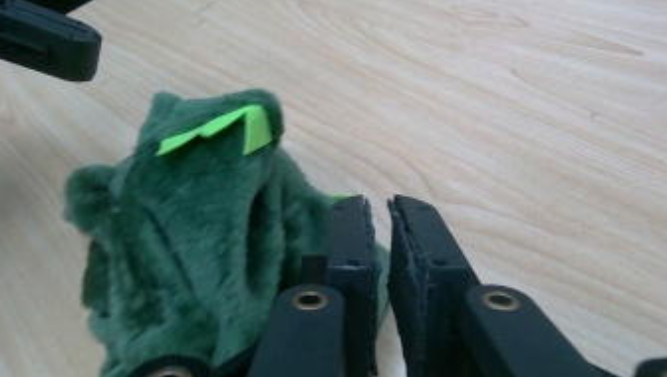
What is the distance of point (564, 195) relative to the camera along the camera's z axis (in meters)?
0.204

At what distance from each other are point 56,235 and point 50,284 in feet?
0.118

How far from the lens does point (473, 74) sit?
273mm

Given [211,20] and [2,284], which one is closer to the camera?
[2,284]

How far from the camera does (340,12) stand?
1.162 feet

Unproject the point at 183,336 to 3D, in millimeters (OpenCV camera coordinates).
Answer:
(-43, 42, 122)

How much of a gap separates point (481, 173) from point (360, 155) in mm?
67

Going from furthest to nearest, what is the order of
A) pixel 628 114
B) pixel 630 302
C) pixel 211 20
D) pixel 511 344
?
pixel 211 20, pixel 628 114, pixel 630 302, pixel 511 344

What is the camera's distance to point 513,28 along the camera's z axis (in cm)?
29.6

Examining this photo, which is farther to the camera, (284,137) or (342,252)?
(284,137)

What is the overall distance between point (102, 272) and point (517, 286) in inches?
6.82

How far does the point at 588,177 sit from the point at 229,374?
0.678 ft

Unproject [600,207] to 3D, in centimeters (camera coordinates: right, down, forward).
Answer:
(12.3, 0.9, 19.6)

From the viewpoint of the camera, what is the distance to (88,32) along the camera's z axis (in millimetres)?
214

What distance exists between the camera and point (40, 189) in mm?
286

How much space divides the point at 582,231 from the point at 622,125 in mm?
74

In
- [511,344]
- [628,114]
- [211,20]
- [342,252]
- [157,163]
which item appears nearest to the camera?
[511,344]

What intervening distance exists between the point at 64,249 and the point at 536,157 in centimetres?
26.5

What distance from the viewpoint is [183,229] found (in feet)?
0.456

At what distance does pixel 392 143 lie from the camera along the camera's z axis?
24.9 centimetres

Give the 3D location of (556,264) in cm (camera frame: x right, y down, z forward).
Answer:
(9.6, 3.3, 18.3)

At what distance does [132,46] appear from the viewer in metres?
0.388

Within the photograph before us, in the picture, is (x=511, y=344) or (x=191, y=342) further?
(x=191, y=342)
